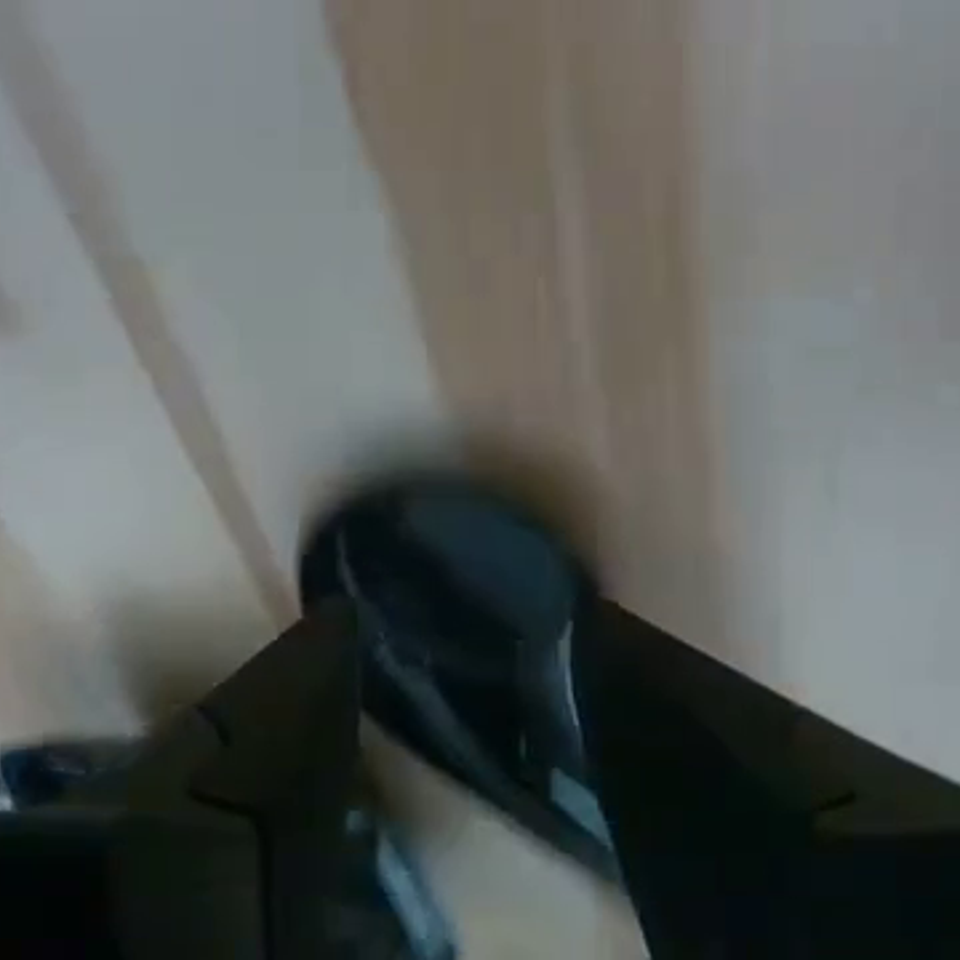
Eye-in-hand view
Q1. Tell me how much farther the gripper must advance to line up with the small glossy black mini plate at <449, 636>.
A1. Around 1.8 cm forward.

